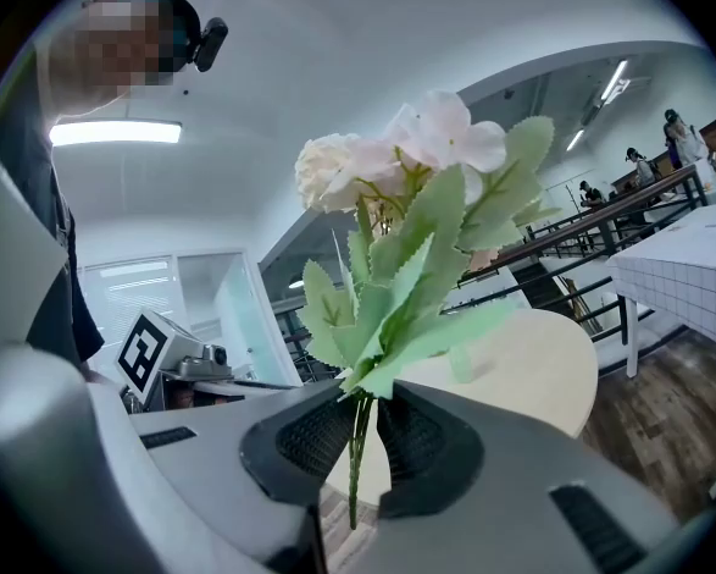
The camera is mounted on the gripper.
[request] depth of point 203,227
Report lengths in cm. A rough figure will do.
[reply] Approx. 198cm
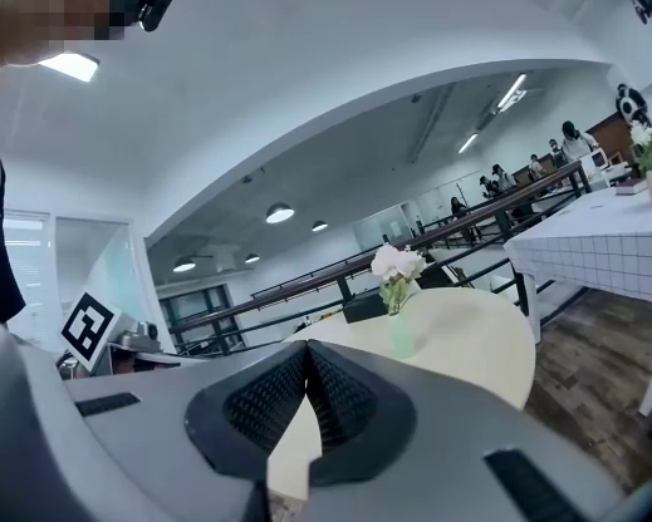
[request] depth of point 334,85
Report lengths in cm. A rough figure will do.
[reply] Approx. 120cm
